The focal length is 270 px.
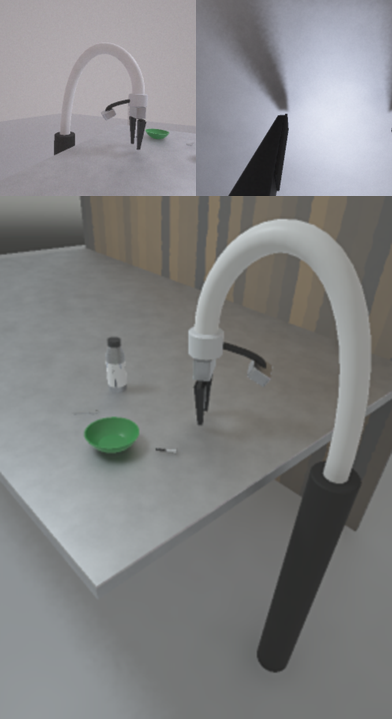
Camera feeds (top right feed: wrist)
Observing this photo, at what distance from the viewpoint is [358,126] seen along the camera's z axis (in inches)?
6.07

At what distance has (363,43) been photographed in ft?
0.40

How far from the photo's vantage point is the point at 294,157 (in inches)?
6.80

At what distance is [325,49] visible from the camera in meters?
0.13

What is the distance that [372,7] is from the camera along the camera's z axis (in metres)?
0.11

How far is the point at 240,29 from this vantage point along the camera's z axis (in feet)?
0.41

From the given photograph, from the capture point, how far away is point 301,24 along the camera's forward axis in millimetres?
120
